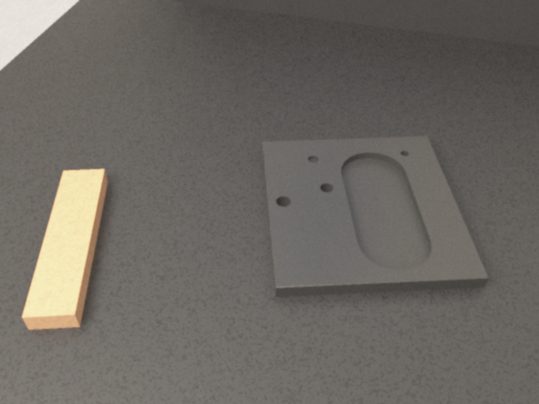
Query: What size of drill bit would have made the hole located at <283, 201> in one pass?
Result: 0.5 inches
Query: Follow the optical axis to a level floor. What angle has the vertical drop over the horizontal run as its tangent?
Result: 45 degrees
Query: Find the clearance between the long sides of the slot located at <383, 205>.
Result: 2.1 inches
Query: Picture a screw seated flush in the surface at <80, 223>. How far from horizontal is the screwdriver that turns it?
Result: 90 degrees
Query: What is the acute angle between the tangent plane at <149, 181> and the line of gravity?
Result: 90 degrees
